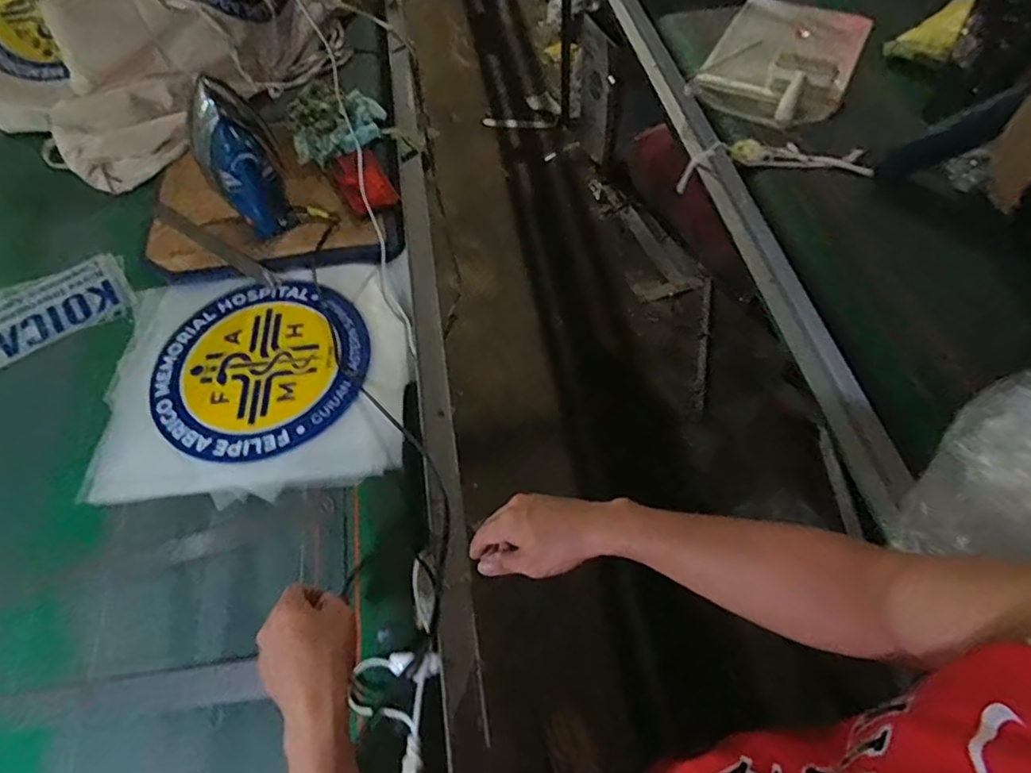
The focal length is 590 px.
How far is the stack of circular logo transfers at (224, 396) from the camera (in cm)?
82.0
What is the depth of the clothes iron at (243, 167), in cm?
85.9
